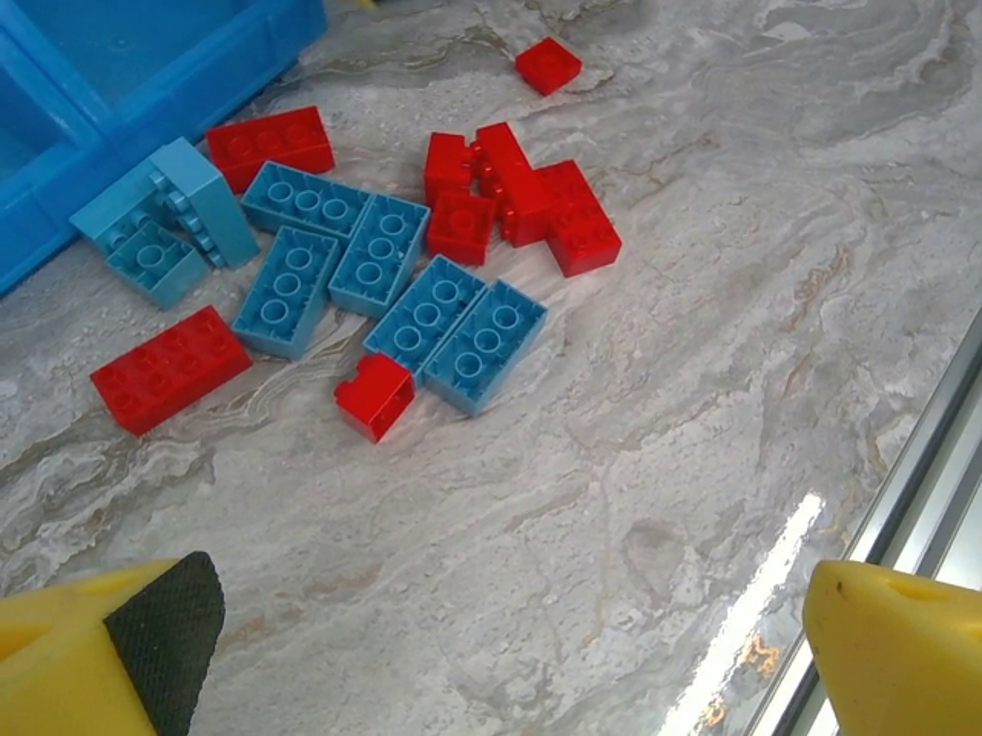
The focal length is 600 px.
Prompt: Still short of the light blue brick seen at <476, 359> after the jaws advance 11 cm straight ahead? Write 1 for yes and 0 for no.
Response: 1

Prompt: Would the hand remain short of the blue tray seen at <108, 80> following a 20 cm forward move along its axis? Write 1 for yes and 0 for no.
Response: 1

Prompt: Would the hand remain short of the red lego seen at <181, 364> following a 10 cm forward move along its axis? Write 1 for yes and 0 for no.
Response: 1

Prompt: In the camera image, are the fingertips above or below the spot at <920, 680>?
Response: above

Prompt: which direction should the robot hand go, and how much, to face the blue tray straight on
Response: left 24.7 cm, up 7.4 cm

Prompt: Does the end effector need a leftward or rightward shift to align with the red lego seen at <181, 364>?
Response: left

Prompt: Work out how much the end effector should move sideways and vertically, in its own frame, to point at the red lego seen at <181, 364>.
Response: left 15.3 cm, down 4.8 cm

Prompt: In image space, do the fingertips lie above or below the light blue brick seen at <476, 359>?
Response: below

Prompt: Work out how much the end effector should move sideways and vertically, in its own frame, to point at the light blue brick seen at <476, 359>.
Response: left 1.4 cm, down 5.0 cm

